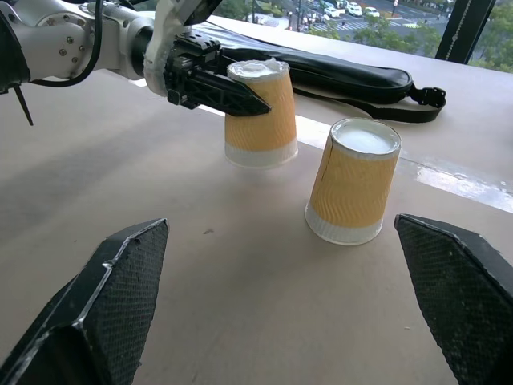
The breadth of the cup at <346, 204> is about 6 cm.
